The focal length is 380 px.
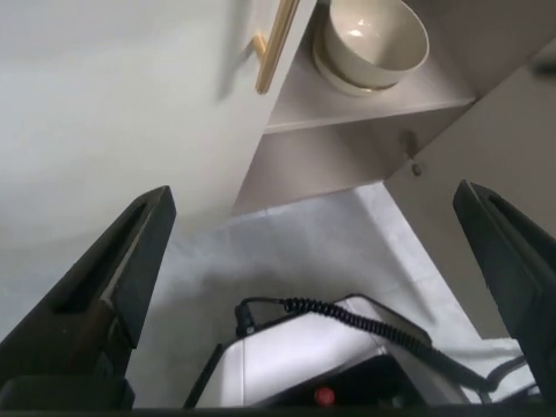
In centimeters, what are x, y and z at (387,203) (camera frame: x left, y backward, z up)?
(-29.5, -100.8, 1.4)

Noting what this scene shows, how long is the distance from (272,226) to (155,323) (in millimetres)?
326

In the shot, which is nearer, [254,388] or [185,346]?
[254,388]

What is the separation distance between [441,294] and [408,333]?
1.337 ft

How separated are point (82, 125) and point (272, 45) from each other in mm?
196

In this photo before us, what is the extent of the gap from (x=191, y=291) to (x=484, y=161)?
2.007 feet

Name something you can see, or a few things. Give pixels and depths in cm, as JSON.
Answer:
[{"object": "bowl", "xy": [374, 42], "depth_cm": 53.6}, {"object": "handle", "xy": [275, 46], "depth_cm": 28.7}]

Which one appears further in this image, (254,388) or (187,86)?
(254,388)

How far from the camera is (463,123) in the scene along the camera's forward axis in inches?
26.14

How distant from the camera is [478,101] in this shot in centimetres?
62.2

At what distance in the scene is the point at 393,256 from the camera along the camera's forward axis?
96.3 cm

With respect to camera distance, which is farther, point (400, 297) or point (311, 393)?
point (400, 297)

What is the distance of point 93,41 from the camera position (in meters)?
0.271

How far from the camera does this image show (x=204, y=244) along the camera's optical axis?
0.815 m

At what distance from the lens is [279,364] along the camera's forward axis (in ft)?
1.785

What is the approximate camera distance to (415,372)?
1.955 feet

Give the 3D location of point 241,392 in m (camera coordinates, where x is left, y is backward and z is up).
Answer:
(0.050, -0.515, -0.252)

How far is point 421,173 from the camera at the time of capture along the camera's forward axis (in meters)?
0.802
